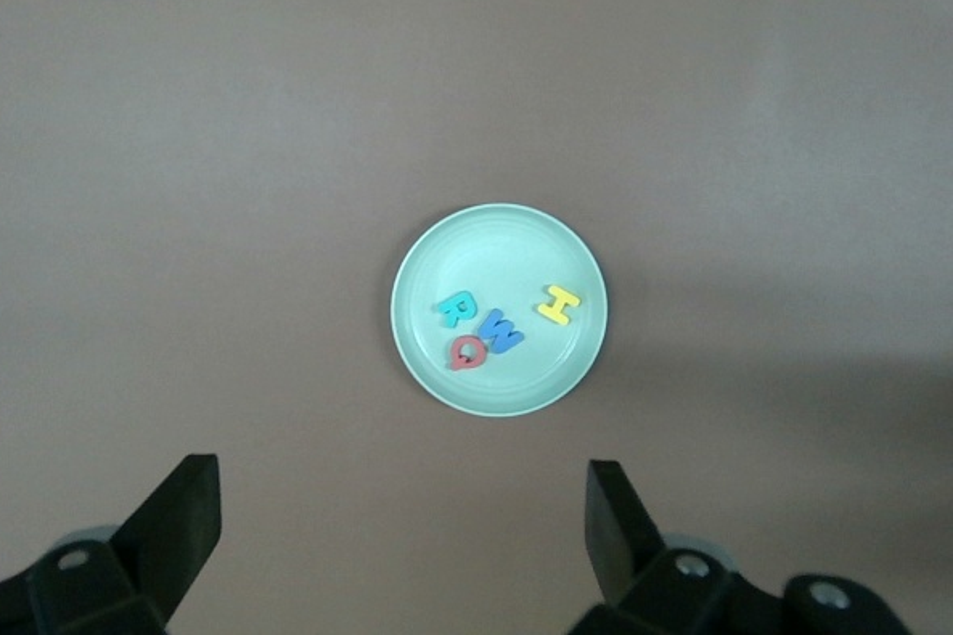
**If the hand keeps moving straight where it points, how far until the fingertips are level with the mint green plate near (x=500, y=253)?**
Roughly 43.4 cm ahead of the tips.

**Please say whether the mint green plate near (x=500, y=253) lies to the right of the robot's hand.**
yes

